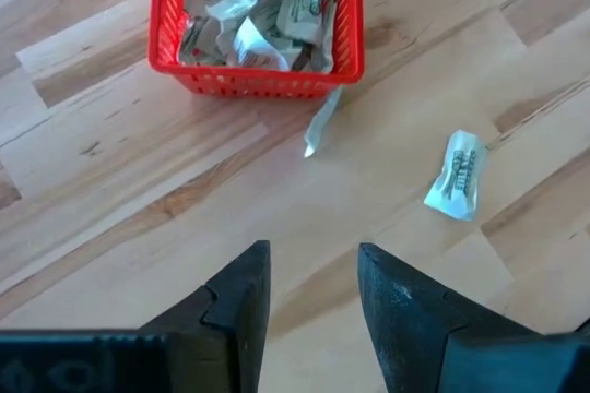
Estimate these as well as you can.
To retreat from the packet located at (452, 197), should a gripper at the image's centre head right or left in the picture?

Left

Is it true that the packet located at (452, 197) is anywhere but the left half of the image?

Yes

